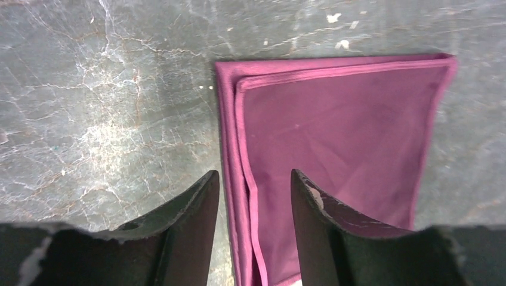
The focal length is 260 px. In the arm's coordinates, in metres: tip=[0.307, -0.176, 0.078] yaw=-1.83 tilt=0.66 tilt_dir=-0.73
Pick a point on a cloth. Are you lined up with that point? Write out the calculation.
Cloth: pixel (329, 117)
Where the gripper would land if lowered straight down: (227, 144)
Error right in the picture ~ 0.098 m
Error up in the picture ~ 0.013 m
Picture right, in the arm's axes = (cos(yaw), sin(yaw)) = (cos(-1.83), sin(-1.83)) = (-0.256, -0.967)
Picture up, in the arm's axes = (-sin(yaw), cos(yaw)) = (0.967, -0.256)
Move = error right * picture right + error up * picture up = 0.098 * (-0.256, -0.967) + 0.013 * (0.967, -0.256) = (-0.013, -0.098) m
Goal = tip + move = (0.307, -0.176) + (-0.013, -0.098) = (0.294, -0.274) m
Distance to move = sqrt((-0.013)**2 + (-0.098)**2) = 0.099 m
Lined up (within 0.02 m)? 0.099 >= 0.02, so no
